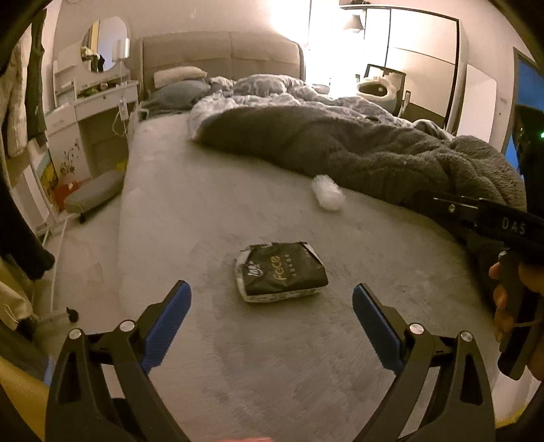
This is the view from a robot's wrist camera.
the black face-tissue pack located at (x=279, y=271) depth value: 17.3 cm
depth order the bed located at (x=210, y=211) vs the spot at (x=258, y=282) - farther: the bed located at (x=210, y=211)
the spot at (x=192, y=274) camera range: 18.9 cm
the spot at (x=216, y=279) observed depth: 18.6 cm
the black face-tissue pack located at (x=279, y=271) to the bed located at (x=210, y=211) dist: 13.9 cm
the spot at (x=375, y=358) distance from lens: 12.8 cm
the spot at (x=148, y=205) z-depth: 27.8 cm
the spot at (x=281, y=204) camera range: 28.5 cm
